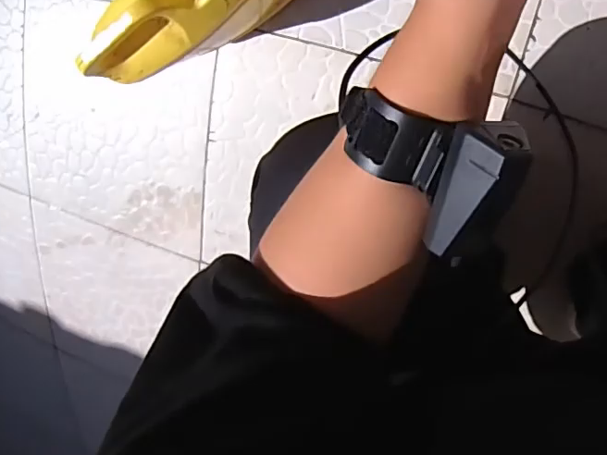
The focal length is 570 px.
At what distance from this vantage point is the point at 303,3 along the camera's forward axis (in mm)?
673

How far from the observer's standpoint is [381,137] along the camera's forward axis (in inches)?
10.40

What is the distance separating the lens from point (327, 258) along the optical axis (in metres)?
0.31

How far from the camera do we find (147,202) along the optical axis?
3.042 feet

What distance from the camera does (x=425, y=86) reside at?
25.2cm

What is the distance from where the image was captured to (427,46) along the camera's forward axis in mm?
243

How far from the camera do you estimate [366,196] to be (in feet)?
0.96

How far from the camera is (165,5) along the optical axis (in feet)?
1.59

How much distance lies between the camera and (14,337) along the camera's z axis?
4.044ft

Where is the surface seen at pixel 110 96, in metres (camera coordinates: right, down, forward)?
(-0.321, -0.204, 0.873)
